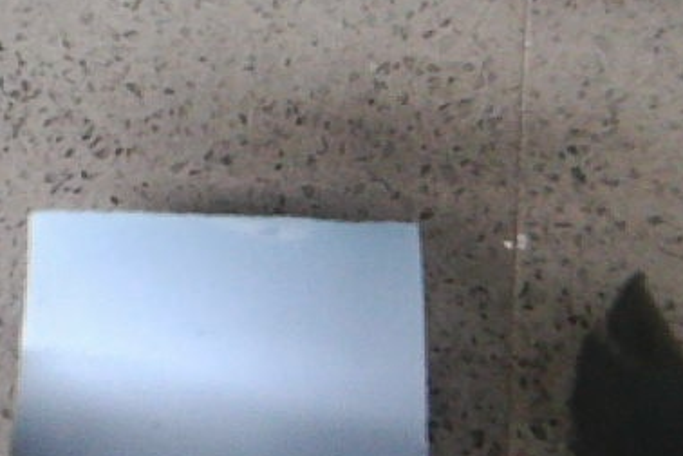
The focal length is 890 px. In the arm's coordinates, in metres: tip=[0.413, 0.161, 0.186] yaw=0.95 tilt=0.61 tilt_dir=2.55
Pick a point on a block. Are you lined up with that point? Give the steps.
Block: pixel (224, 411)
Going straight down, the gripper lands at: (276, 413)
Gap right in the image ≈ -0.007 m
Gap up in the image ≈ 0.000 m
Image right, in the arm's axes = (cos(yaw), sin(yaw)) = (cos(0.95), sin(0.95)) = (0.582, 0.813)
Image up, in the arm's axes = (-sin(yaw), cos(yaw)) = (-0.813, 0.582)
Move = gap right · image right + gap up · image up = -0.007 · (0.582, 0.813) + 0.000 · (-0.813, 0.582) = (-0.004, -0.006) m
New position = tip + move = (0.413, 0.161) + (-0.004, -0.006) = (0.409, 0.155) m
Length of the move = √((-0.004)² + (-0.006)²) = 0.007 m
Lined up (within 0.02 m)? 0.007 < 0.02, so yes
